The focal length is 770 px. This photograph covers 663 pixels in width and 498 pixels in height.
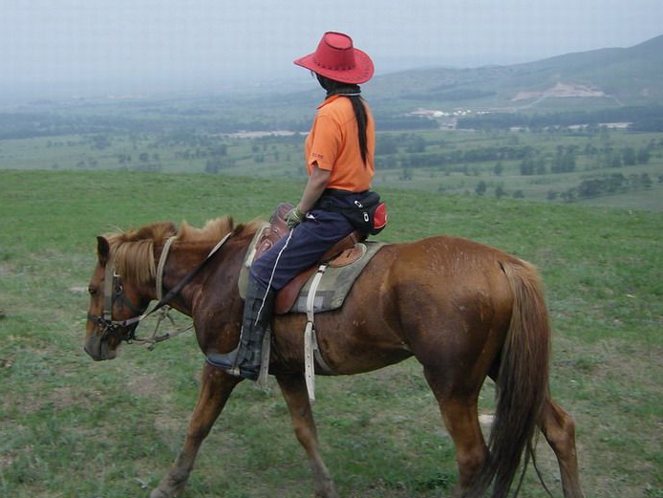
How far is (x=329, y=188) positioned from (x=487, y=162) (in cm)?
3118

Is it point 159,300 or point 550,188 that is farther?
point 550,188

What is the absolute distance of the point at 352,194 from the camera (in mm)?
5152

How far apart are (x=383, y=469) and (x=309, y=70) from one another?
2.99 m

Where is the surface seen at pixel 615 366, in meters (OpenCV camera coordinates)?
(2.85, 1.17, 7.87)

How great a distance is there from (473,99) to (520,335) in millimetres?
65386

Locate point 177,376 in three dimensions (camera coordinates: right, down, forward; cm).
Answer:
(-154, 126, 763)

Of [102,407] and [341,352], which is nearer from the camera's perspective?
[341,352]

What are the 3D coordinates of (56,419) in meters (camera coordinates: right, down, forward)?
(-2.35, 1.46, 6.53)

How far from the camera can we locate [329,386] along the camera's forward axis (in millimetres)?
7457

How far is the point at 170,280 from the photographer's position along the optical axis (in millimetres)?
5745

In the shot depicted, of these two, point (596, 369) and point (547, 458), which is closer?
point (547, 458)

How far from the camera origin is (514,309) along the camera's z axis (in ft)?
14.9

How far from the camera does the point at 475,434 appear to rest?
4.71m

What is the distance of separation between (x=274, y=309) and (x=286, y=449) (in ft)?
5.09

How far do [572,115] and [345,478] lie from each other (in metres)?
49.6

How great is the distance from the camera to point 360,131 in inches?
198

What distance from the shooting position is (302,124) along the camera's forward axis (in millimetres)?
57389

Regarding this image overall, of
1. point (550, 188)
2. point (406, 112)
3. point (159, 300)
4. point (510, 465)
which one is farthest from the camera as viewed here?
point (406, 112)

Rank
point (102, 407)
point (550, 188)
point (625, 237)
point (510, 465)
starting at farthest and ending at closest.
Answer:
point (550, 188) > point (625, 237) > point (102, 407) > point (510, 465)

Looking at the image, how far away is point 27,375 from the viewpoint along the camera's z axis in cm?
748

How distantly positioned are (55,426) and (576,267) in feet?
26.7

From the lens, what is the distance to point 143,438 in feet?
20.8
